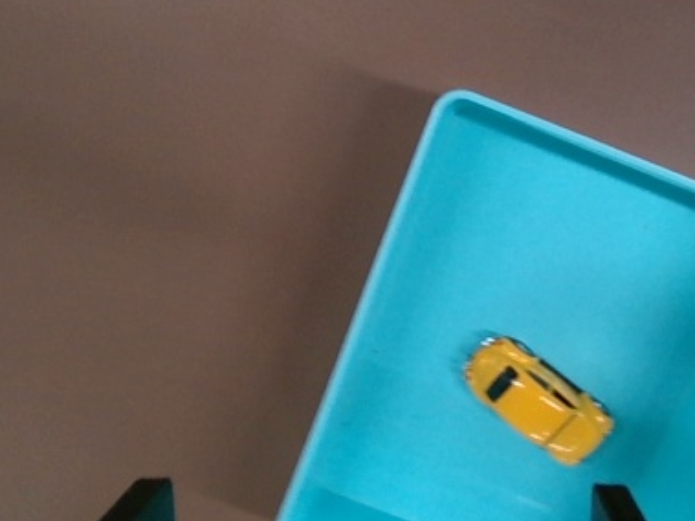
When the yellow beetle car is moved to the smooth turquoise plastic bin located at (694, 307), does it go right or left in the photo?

right

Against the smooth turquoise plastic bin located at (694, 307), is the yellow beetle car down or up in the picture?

down

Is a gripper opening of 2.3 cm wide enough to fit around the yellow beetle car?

No

